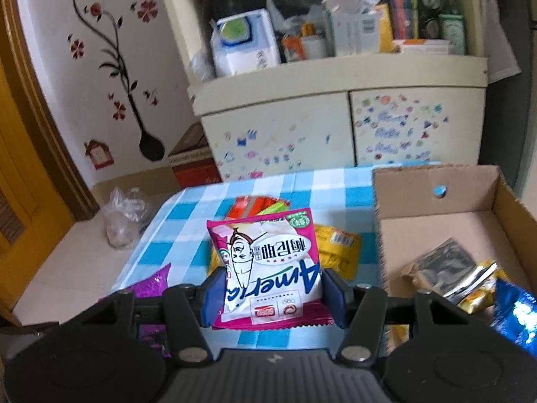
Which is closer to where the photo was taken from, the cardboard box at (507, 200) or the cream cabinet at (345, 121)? cardboard box
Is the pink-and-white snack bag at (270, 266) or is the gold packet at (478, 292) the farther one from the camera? gold packet
